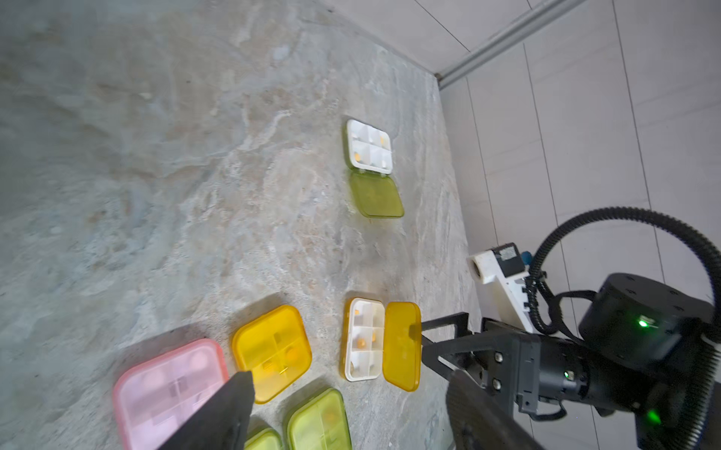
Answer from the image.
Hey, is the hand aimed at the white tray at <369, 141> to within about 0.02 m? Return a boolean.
False
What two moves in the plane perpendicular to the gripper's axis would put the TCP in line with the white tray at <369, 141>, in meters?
Right 0.029 m / up 0.036 m.
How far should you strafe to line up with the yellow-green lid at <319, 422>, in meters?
Left 0.032 m.
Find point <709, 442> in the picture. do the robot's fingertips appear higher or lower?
Higher.
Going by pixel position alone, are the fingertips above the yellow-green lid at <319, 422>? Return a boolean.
True.
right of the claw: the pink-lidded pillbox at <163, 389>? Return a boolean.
False
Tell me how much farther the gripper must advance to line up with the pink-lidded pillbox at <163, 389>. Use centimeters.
Around 6.0 cm.
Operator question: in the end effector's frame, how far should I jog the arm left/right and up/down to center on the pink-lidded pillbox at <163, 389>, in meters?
Left 0.142 m / down 0.097 m.
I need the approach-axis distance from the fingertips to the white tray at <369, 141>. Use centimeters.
Around 33.9 cm.
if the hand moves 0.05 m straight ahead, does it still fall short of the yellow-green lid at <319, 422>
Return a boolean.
True
